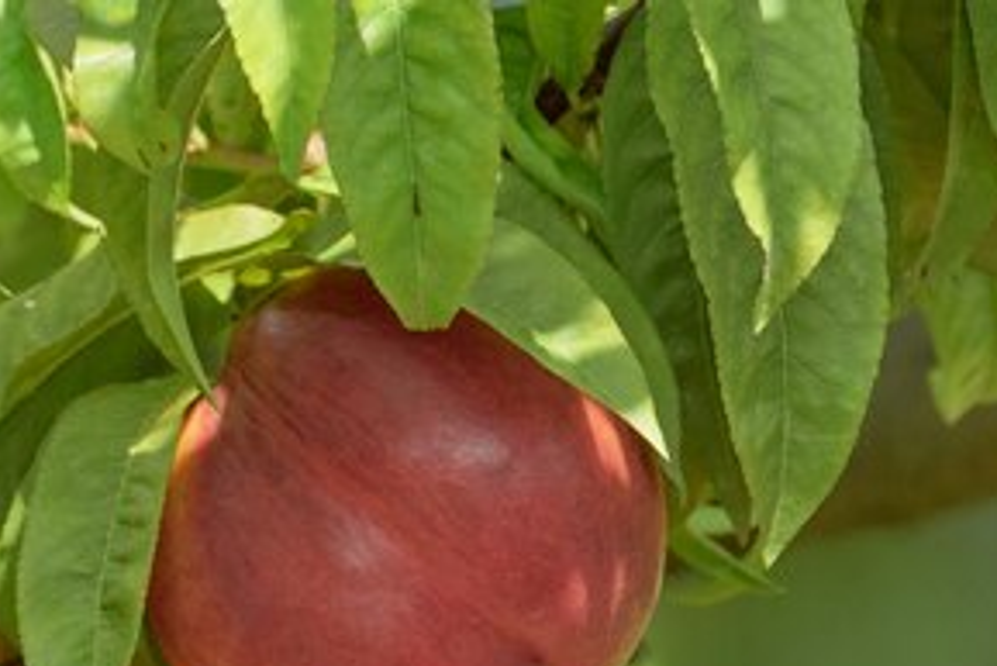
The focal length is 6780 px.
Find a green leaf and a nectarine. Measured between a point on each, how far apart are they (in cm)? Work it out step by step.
Green leaf: at (91, 571), depth ≈ 92.5 cm
Nectarine: at (398, 546), depth ≈ 95.5 cm
Difference in the image plane ≈ 4.0 cm
Depth difference = 95.5 - 92.5 = 3.0 cm
Distance = sqrt(difference in the image plane^2 + depth difference^2) = sqrt(4.0^2 + 3.0^2) = 5.0 cm
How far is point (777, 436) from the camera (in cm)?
90.5
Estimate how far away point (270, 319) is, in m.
0.967
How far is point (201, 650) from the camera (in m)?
0.955
